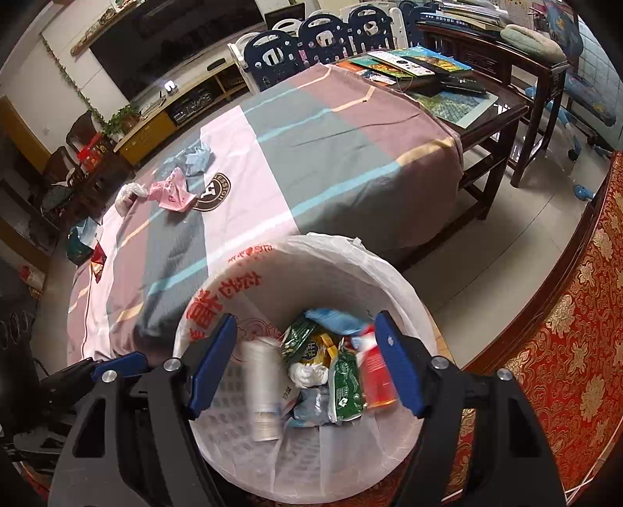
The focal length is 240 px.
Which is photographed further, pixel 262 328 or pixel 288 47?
pixel 288 47

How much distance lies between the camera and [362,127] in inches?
13.67

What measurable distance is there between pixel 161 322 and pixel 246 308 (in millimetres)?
132

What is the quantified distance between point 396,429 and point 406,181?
0.287m

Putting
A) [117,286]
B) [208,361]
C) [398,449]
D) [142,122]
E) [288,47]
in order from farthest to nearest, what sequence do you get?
[142,122] > [288,47] > [117,286] > [398,449] > [208,361]

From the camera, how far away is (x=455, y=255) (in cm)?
65.3

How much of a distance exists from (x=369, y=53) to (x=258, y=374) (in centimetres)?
72.9

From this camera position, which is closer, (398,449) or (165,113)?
(398,449)

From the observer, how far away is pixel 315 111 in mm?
415

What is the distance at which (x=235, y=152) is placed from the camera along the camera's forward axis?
0.421 meters

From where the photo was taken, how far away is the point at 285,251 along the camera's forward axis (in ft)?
0.872

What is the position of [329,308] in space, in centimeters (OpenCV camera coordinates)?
(2.7, 8.0, 34.9)

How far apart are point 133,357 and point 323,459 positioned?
0.219 meters

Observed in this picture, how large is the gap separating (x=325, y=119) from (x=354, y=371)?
1.349 ft

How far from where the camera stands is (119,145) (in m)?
1.634

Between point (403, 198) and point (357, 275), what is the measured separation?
14.0 centimetres

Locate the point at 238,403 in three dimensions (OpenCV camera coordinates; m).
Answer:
(-0.101, 0.209, 0.279)

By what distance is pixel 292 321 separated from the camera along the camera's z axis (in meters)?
0.358

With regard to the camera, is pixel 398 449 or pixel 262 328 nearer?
pixel 398 449

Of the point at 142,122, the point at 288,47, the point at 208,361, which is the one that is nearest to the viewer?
the point at 208,361

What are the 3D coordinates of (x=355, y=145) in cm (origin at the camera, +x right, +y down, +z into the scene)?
(6.5, -16.0, 32.9)

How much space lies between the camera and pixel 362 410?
24.4cm

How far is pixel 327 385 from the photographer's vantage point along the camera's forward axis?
0.298 meters
